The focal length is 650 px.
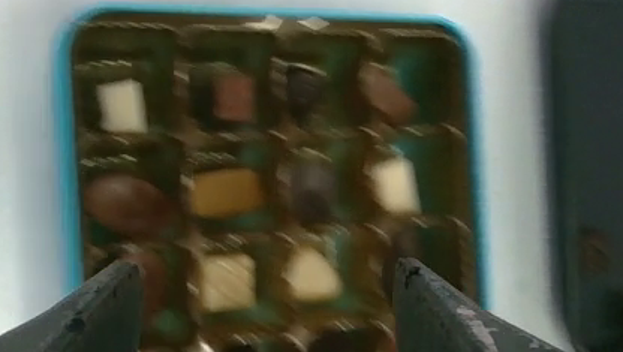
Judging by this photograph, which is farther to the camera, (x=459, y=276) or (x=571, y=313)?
(x=571, y=313)

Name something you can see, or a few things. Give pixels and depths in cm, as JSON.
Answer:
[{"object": "box", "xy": [68, 131], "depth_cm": 22.9}]

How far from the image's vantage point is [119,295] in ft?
0.405

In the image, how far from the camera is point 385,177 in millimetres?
307

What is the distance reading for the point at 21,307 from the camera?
0.269m

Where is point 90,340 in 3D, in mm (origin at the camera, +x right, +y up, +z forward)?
(-36, -27, 103)

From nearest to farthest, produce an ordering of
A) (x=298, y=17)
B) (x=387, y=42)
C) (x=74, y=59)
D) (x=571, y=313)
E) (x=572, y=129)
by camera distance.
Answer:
(x=74, y=59)
(x=298, y=17)
(x=387, y=42)
(x=571, y=313)
(x=572, y=129)

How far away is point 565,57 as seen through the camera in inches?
15.66

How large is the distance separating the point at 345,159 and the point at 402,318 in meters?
0.166

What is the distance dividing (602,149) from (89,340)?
37.6cm

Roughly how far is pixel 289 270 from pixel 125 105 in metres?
0.106

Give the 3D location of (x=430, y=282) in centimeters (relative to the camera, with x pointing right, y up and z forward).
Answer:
(2.3, -2.0, 12.5)

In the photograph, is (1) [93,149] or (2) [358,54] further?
(2) [358,54]

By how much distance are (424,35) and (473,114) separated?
4.3cm

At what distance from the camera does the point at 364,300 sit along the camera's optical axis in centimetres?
30.8

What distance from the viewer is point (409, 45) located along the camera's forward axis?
11.54 inches

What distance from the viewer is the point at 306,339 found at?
293 mm

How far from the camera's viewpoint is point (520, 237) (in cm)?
38.1
